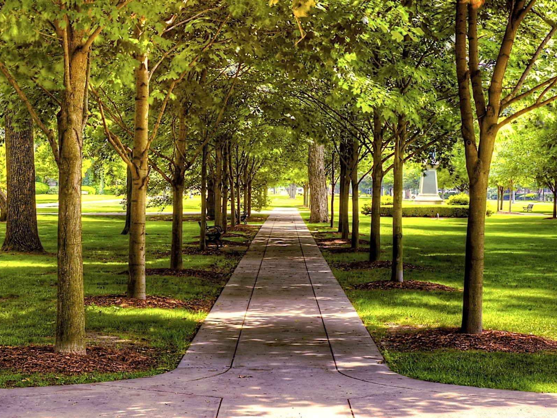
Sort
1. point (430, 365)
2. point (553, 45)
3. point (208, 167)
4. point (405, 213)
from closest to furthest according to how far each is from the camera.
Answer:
1. point (430, 365)
2. point (553, 45)
3. point (208, 167)
4. point (405, 213)

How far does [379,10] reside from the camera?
36.7 ft

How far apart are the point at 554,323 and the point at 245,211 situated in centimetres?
2981

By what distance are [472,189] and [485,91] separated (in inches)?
255

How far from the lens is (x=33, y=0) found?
6.48 meters

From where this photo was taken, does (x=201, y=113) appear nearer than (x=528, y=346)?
No

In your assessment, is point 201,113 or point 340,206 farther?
point 340,206

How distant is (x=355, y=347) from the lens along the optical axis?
7862 millimetres

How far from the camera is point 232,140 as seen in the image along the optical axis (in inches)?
945

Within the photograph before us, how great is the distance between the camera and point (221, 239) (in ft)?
75.8

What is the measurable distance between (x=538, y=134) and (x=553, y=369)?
31887 mm

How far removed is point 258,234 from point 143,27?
1960 cm

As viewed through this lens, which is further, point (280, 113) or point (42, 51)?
point (280, 113)

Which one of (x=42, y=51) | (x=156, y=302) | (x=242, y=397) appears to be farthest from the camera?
(x=156, y=302)

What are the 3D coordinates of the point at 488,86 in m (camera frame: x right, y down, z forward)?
(4.47, -2.62, 14.18)

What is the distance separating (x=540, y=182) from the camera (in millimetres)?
50438

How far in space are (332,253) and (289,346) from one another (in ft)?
39.8

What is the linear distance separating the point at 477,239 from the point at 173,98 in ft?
24.2

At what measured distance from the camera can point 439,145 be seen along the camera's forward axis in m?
16.4

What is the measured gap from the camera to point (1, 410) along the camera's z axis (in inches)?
197

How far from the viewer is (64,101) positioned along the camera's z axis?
23.0ft

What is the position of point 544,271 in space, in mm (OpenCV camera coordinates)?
(6692, 1578, 16693)

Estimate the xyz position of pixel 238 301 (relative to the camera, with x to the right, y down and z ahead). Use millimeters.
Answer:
(-671, 1561, 11189)
